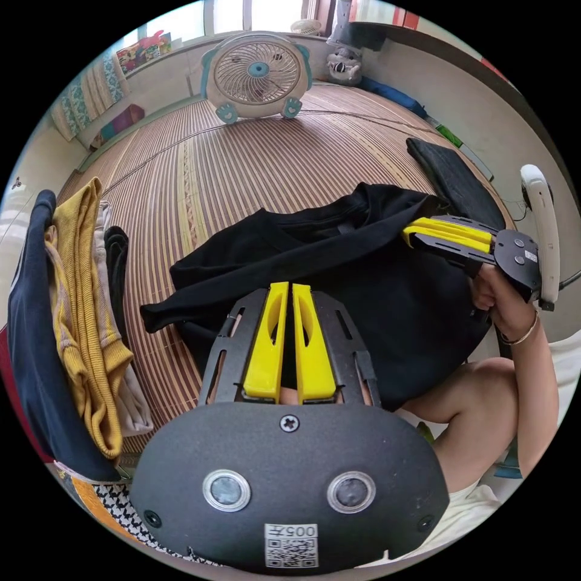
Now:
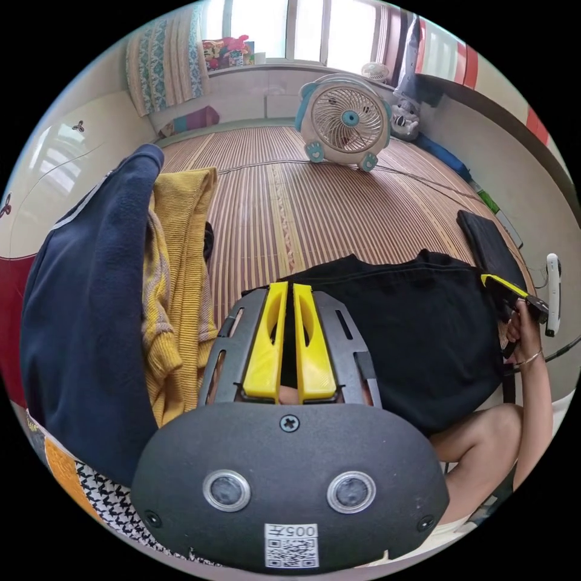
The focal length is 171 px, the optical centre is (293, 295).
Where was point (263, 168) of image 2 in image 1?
[175, 148]
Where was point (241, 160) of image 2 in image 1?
[158, 146]
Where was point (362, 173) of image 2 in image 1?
[286, 121]
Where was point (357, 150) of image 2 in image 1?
[275, 99]
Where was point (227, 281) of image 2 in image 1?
[139, 277]
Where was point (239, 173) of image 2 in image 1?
[153, 161]
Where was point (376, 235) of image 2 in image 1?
[295, 179]
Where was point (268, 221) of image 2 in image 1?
[173, 202]
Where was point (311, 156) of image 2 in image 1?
[224, 119]
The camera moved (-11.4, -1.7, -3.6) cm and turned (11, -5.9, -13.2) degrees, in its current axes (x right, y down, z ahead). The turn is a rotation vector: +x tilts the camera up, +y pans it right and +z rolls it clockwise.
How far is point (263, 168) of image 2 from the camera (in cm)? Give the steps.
In image 1: (175, 148)
Lens distortion: too large to triangulate
Estimated depth: about 47.6 cm
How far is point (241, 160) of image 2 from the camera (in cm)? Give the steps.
In image 1: (158, 146)
Lens distortion: too large to triangulate
Estimated depth: about 52.2 cm
